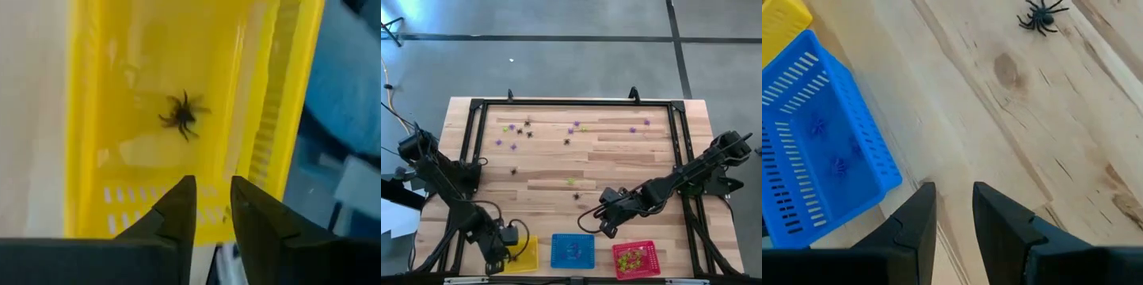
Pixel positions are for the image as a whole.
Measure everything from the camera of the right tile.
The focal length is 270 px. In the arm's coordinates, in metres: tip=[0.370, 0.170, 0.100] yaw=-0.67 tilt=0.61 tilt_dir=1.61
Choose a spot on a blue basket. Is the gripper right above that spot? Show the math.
Blue basket: at (804, 139)
Going straight down, the gripper lands at: (1003, 183)
Offset right in the image ≈ -0.201 m
Offset up in the image ≈ 0.043 m
Image right, in the arm's axes = (cos(yaw), sin(yaw)) = (cos(-0.67), sin(-0.67)) = (0.784, -0.621)
Image up, in the arm's axes = (-sin(yaw), cos(yaw)) = (0.621, 0.784)
Move = offset right * image right + offset up * image up = -0.201 * (0.784, -0.621) + 0.043 * (0.621, 0.784) = (-0.131, 0.159) m
New position = tip + move = (0.370, 0.170) + (-0.131, 0.159) = (0.239, 0.329) m
Length of the move = sqrt((-0.131)^2 + 0.159^2) = 0.206 m
Lined up (within 0.02 m)? 0.206 >= 0.02, so no
